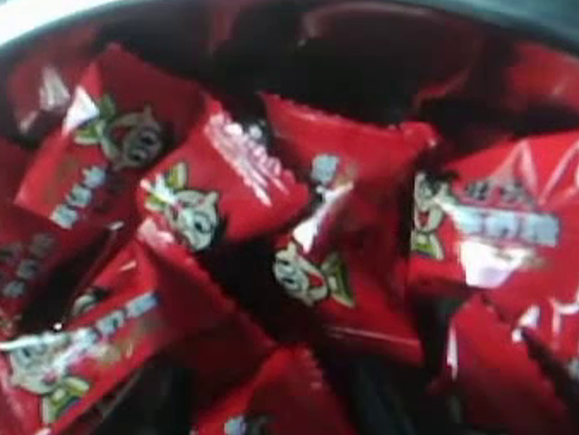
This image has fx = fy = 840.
Need depth of the spot at pixel (161, 201) from the camera. In metres, please.
Answer: 0.138
Which has the larger distance to the camera, the spot at pixel (398, 372) or the spot at pixel (72, 348)?
Answer: spot at pixel (72, 348)
Estimate the distance from the camera to the spot at pixel (278, 425). In metres, please.
Answer: 0.118
depth from camera for the spot at pixel (259, 31)
In metres, please.
Answer: 0.126
Not the pixel distance, the real one: how far is the spot at pixel (259, 31) from the spot at pixel (148, 225)? In metres, please.
Answer: 0.038
